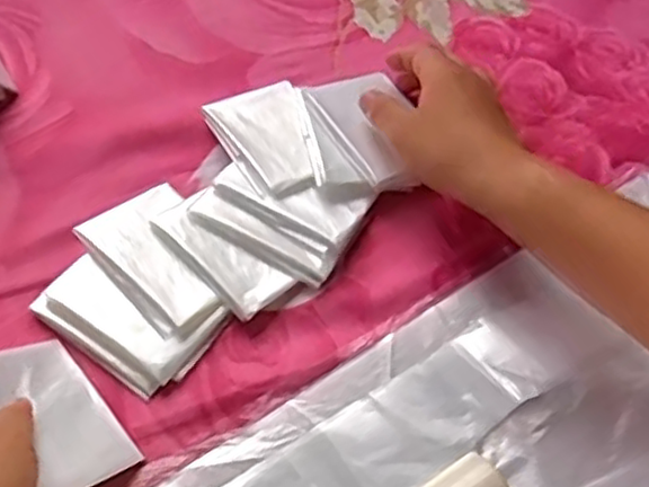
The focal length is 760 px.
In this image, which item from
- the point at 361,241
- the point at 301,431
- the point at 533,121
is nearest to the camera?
the point at 301,431

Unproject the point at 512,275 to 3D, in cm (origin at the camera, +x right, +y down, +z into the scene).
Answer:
(10.7, 1.8, 42.9)

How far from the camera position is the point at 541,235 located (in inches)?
14.41

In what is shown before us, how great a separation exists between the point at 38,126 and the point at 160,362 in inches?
7.54

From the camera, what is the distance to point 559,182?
1.190 feet

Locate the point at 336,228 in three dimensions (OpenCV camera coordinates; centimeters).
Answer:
(0.7, -0.9, 43.5)

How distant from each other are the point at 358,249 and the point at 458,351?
8.5 centimetres

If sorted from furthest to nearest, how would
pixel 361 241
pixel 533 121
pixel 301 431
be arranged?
1. pixel 533 121
2. pixel 361 241
3. pixel 301 431

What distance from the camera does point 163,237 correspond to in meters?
0.43

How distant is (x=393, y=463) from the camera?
37.5 cm

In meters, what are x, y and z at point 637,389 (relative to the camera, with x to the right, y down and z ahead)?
(0.164, 0.076, 0.392)

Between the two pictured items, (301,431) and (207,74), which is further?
(207,74)

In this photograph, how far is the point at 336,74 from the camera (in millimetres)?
509

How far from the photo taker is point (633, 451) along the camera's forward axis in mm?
372

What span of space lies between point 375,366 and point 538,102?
8.67 inches

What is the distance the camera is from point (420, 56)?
0.45 meters

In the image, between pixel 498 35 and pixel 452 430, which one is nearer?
pixel 452 430

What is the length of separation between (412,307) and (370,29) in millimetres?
219

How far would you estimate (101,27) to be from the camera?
53.2 centimetres

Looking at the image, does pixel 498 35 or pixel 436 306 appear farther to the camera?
pixel 498 35

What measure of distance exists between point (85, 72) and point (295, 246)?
7.93 inches

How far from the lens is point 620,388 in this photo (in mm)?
392

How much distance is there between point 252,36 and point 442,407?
11.21 inches
